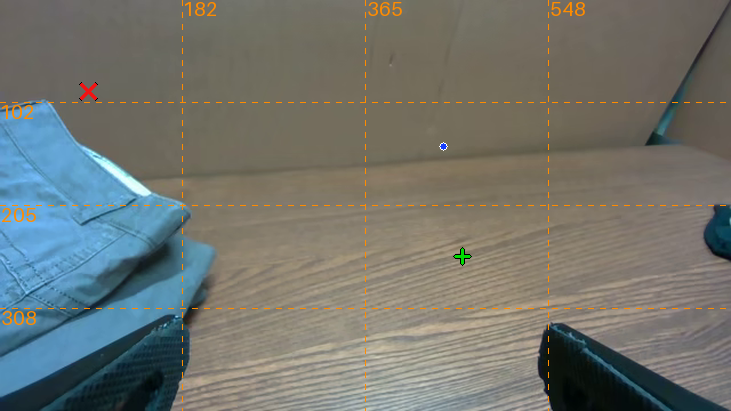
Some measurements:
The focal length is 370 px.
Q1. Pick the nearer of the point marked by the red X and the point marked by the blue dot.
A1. point marked by the red X

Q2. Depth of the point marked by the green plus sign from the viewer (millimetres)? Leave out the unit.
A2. 435

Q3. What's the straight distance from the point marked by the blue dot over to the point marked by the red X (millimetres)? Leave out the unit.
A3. 553

